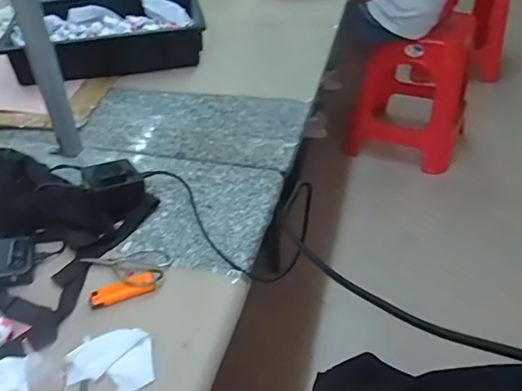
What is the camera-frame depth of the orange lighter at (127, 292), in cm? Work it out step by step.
Opposite edges: (88, 301), (159, 277)
Actual size across the view ≈ 9.0 cm
Size in the image = √((159 − 88)² + (301 − 277)²) = 75 px
Focal length ≈ 470 px
Distance from the camera = focal length × actual size ÷ size in the image = 470 × 9.0 ÷ 75 = 56.4 cm
